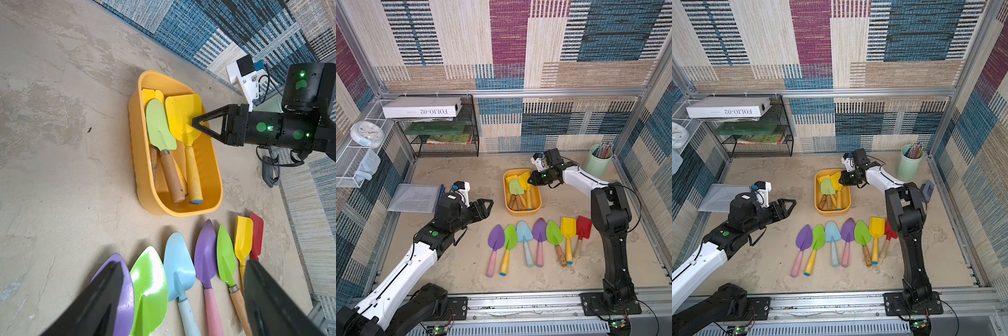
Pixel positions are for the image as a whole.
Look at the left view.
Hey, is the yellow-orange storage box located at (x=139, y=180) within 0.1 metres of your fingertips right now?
no
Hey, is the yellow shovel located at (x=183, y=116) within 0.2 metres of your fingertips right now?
no
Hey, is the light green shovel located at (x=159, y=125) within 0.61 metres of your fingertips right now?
yes
